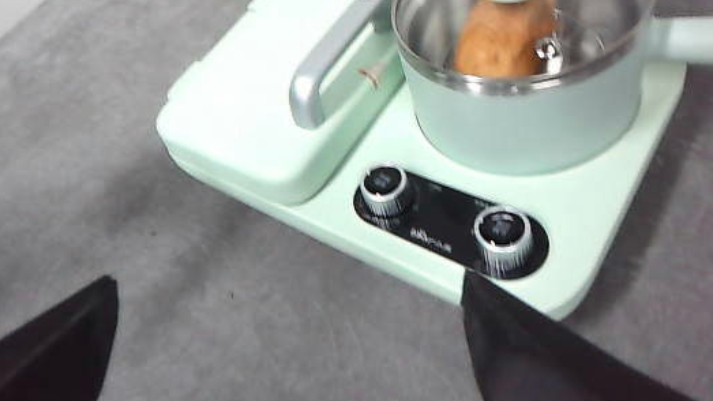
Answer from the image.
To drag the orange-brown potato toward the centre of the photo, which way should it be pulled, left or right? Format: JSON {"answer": "left"}
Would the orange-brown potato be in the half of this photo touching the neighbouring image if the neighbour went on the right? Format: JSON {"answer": "yes"}
